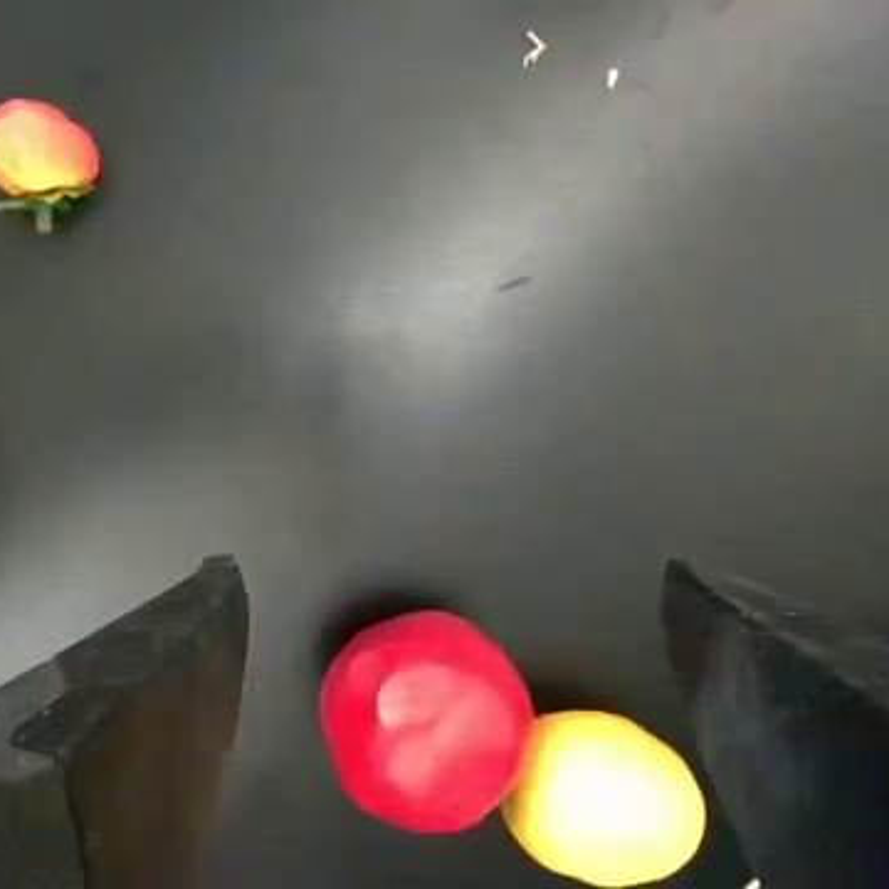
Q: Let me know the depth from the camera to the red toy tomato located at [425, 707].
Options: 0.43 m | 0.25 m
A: 0.25 m
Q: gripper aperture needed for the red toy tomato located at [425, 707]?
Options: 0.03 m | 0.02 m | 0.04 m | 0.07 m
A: 0.07 m
